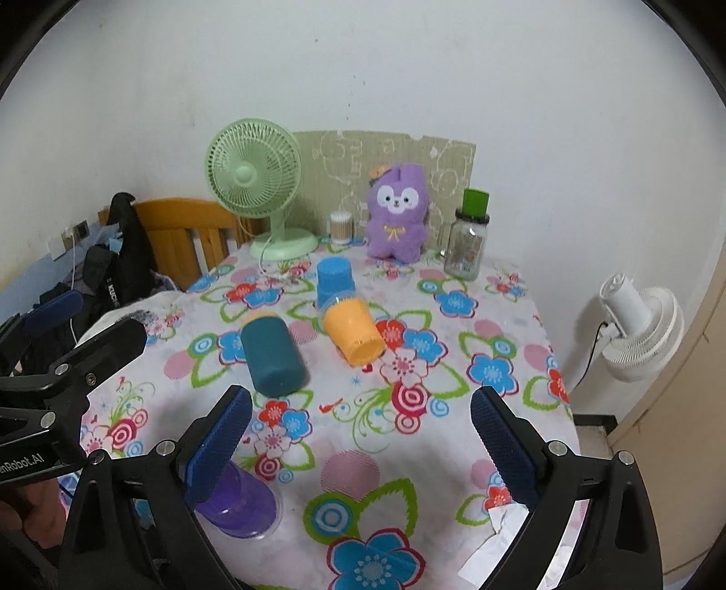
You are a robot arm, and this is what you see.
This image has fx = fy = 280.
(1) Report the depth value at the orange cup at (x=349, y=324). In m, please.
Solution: 0.355 m.
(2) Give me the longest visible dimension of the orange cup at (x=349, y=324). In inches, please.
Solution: 3.6 in.
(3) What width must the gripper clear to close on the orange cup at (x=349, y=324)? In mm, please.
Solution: 59 mm.
